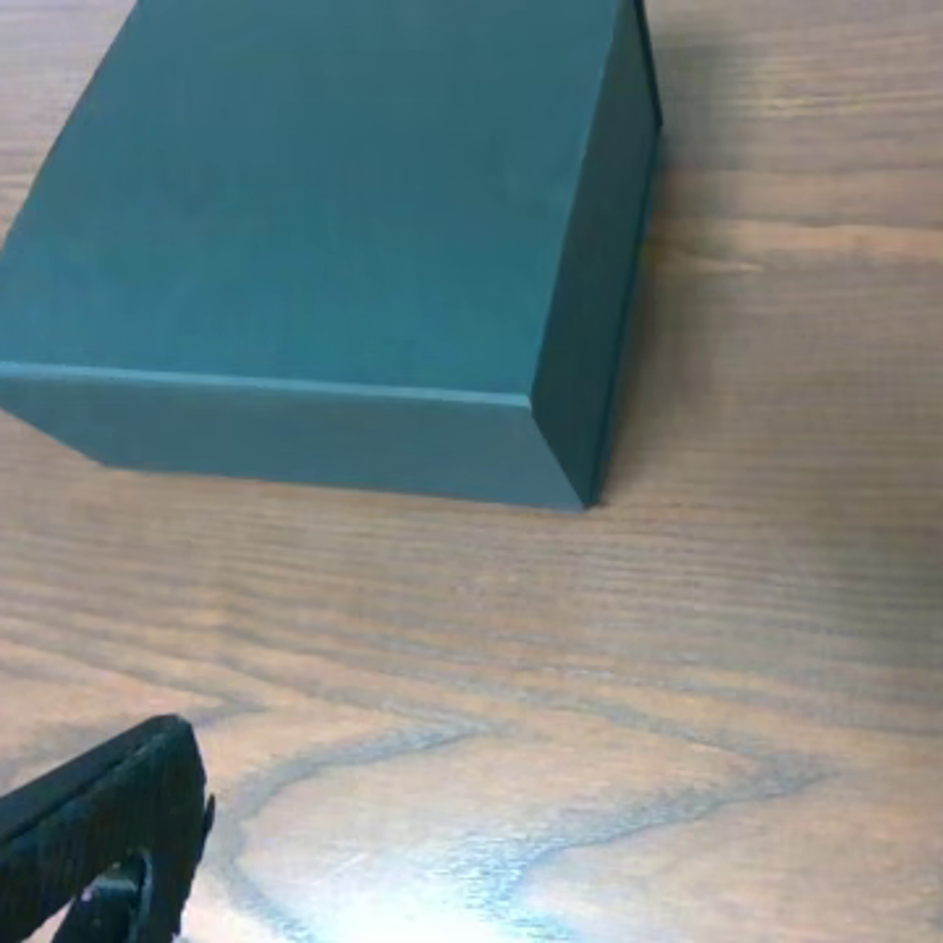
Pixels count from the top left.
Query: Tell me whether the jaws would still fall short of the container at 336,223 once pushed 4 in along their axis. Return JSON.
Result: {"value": true}
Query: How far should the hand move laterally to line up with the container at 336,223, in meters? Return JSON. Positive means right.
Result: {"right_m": -0.083}
